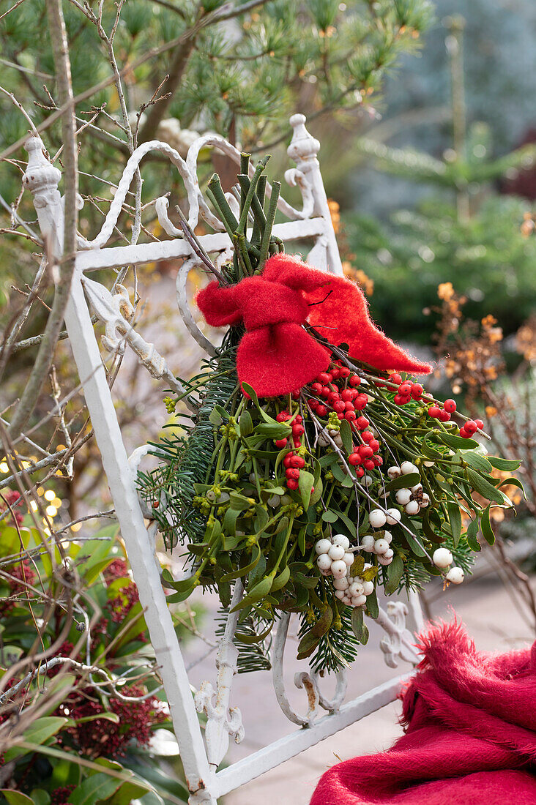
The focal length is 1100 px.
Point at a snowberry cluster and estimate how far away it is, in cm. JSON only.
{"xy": [341, 570], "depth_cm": 85.7}
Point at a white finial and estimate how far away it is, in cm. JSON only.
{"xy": [302, 142], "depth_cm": 109.3}
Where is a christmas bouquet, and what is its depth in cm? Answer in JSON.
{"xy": [313, 455], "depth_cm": 89.2}
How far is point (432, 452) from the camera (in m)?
0.914
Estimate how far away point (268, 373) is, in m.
0.878
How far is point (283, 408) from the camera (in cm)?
90.3
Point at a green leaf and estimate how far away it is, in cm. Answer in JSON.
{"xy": [455, 522], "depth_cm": 90.4}
